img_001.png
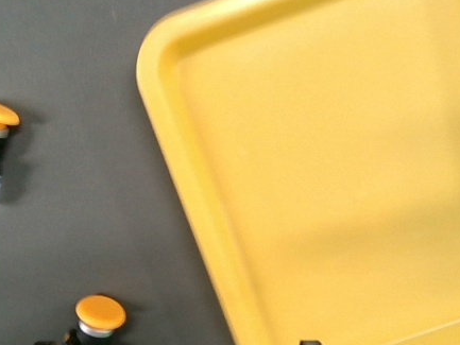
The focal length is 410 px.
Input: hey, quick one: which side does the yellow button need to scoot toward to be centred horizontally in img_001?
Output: Right.
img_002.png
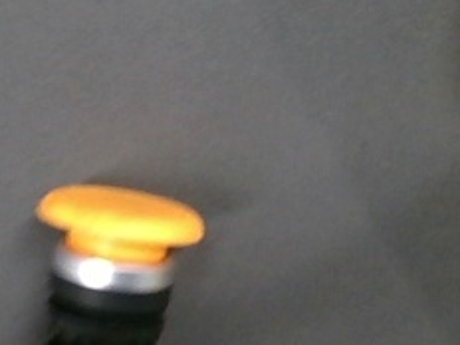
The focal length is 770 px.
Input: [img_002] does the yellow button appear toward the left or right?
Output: Left.
